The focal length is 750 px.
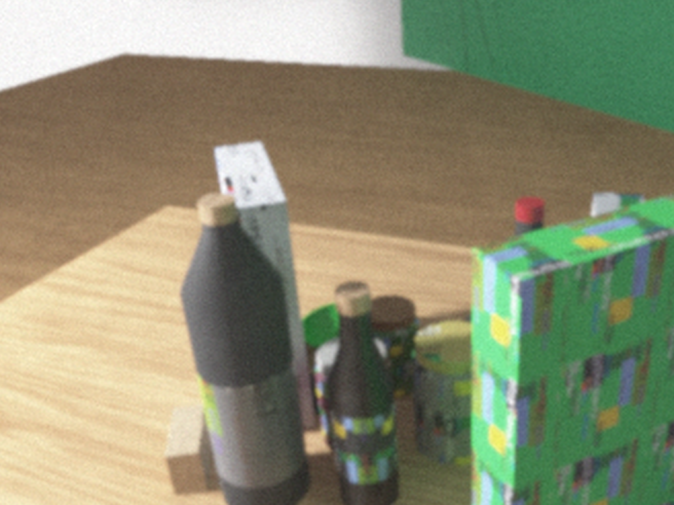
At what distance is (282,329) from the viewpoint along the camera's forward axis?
2.152 feet

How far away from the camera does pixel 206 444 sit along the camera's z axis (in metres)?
0.79

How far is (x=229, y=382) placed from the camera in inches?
25.57

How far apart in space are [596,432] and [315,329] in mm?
511

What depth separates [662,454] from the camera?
592mm

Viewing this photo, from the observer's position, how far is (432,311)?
1.04m

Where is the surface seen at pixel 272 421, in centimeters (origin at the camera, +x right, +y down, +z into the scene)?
(-5.7, 15.3, 67.4)

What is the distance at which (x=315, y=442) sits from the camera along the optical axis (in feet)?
2.66

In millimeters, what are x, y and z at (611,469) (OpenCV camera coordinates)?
(219, 173, 570)

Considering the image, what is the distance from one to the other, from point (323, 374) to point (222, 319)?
166 millimetres

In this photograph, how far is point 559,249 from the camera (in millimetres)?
491

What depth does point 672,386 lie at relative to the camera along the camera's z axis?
0.56m

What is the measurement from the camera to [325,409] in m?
0.77

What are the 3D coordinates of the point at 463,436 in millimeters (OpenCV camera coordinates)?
(126, 184, 730)

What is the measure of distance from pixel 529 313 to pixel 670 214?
5.84 inches
